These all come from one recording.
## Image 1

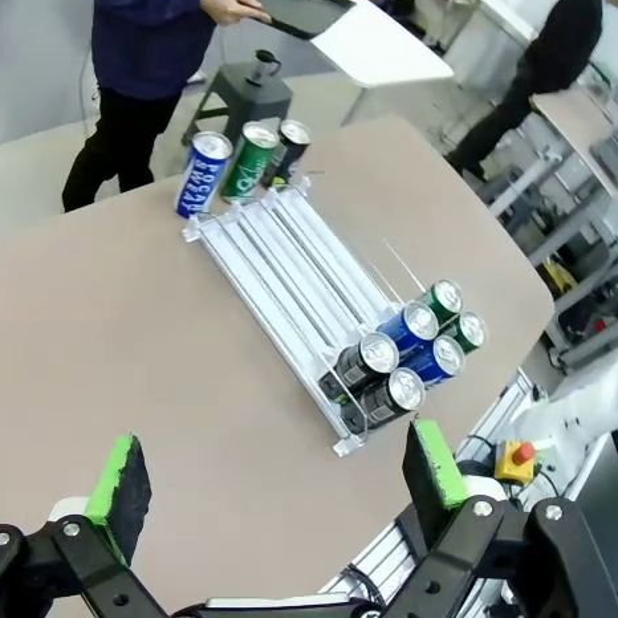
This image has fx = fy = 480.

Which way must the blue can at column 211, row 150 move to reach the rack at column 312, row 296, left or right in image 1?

right

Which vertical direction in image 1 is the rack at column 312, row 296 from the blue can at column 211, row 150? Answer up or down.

down

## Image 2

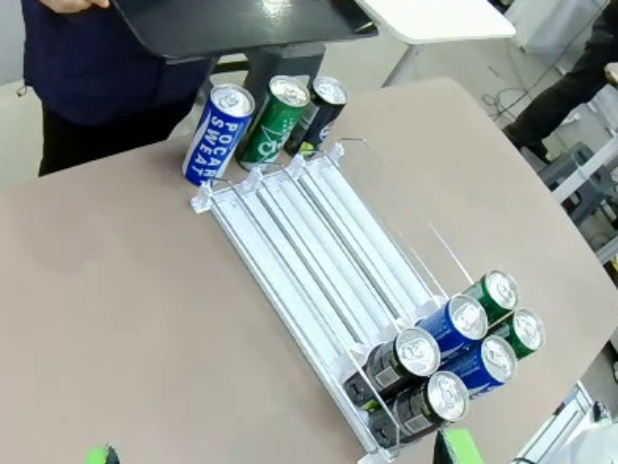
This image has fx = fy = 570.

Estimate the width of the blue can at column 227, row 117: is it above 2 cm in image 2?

Yes

